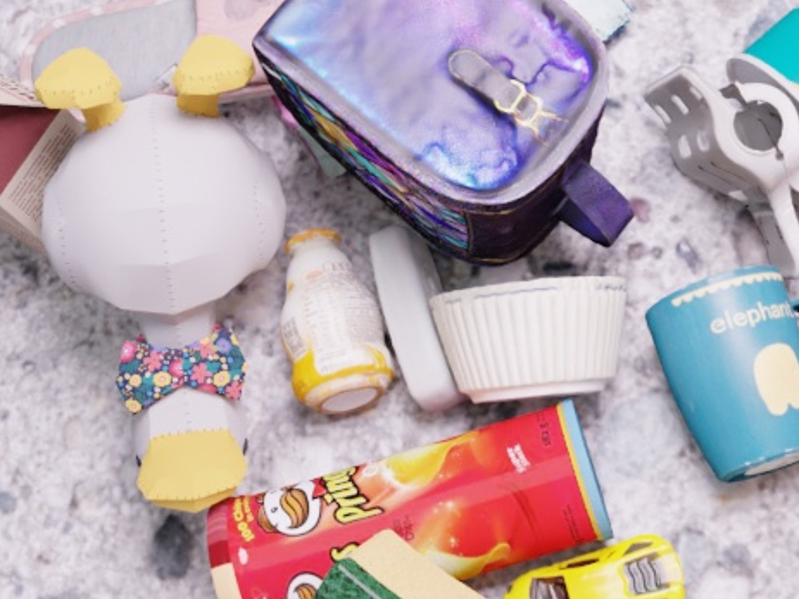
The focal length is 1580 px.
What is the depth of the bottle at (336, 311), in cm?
96.2
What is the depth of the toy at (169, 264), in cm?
93.7
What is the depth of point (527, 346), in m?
0.883
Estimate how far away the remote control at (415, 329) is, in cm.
95.4
